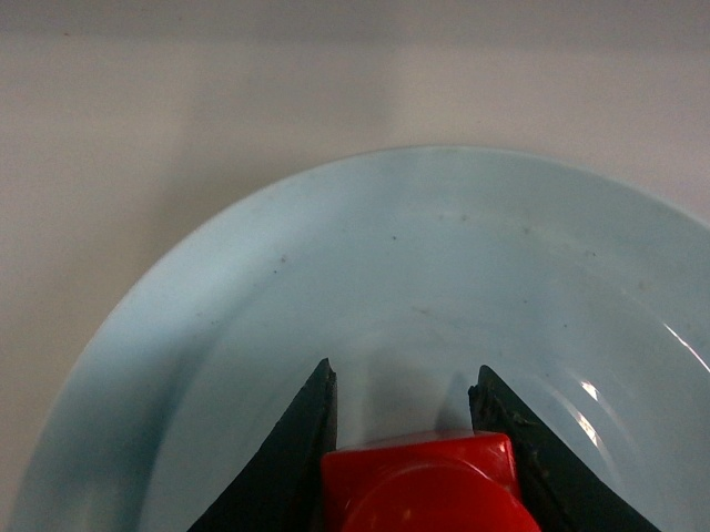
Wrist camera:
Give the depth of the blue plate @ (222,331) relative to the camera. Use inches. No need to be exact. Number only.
5
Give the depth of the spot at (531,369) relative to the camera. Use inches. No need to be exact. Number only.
5
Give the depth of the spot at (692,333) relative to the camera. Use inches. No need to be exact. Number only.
4
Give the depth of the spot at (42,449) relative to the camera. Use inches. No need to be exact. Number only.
4
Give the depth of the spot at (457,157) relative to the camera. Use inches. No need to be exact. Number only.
5
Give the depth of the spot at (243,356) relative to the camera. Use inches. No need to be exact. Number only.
5
